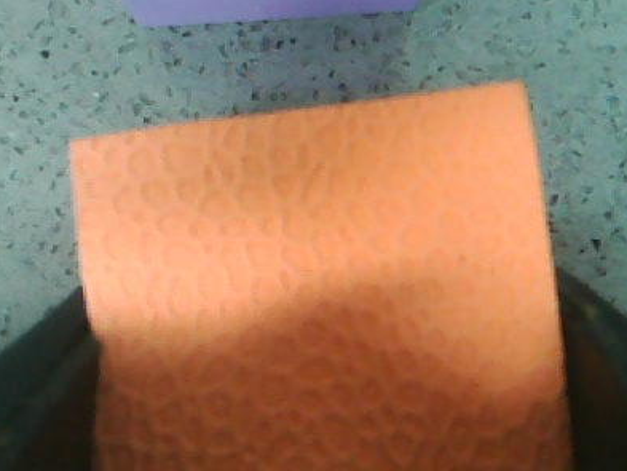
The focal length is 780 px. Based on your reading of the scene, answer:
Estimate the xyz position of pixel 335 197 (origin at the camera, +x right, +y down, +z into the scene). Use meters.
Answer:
(0.003, -0.005, 0.098)

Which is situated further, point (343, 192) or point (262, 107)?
point (262, 107)

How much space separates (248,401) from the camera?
0.096 meters

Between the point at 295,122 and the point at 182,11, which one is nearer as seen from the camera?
the point at 295,122

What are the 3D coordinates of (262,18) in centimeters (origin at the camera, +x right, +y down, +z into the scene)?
(-1.1, -4.6, 16.2)

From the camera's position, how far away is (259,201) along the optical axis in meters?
0.098

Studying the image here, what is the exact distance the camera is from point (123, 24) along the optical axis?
16.5 cm

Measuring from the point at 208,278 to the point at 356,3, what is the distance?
8.3 centimetres

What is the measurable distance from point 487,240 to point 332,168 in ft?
0.069

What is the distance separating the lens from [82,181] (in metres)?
0.098

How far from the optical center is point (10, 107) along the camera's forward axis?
0.537ft

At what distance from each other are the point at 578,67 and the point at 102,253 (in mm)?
110

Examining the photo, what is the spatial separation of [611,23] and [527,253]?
0.088 m

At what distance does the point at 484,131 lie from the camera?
0.098 m

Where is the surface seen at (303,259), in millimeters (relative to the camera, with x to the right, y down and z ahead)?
(-1, 3, 97)

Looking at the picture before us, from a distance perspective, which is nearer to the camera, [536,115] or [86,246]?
[86,246]

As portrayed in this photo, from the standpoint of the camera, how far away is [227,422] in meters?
0.095

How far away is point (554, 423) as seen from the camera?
3.81 inches

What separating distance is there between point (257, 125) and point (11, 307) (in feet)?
0.279

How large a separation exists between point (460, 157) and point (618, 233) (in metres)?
0.074

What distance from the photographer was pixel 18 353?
0.091 m
